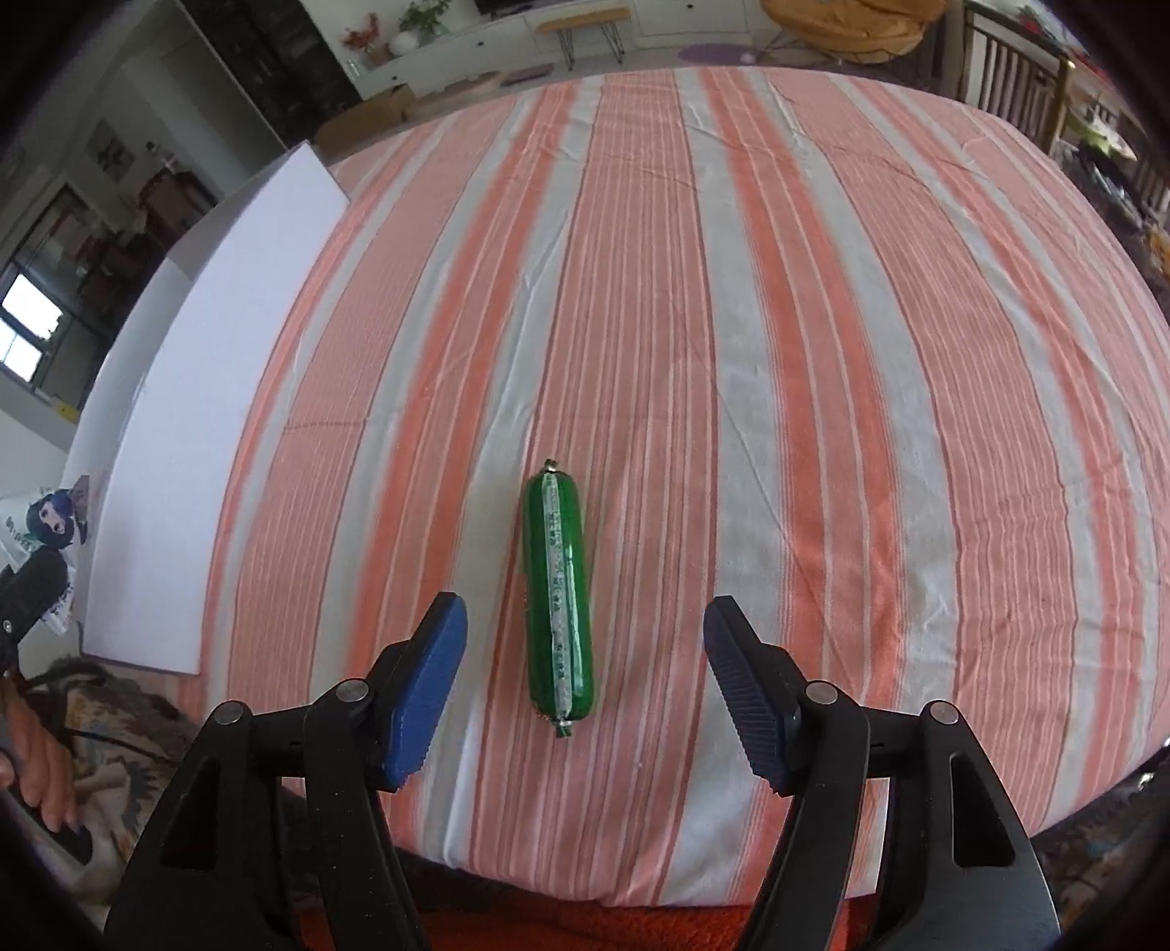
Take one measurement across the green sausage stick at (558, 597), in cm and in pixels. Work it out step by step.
Physical span ≈ 2.3 cm
Edge pixels: (526, 599), (588, 596)
Span in pixels = √((588 − 526)² + (599 − 596)²) = 62 px
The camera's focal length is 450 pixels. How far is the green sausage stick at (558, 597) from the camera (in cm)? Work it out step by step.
Depth = focal length × physical span / span in pixels = 450 × 2.3 / 62 = 16.7 cm
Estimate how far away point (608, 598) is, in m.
0.179
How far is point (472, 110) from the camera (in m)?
0.438
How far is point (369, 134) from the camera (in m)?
1.976
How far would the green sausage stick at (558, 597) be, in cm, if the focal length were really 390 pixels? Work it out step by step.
Depth = focal length × physical span / span in pixels = 390 × 2.3 / 62 = 14.5 cm
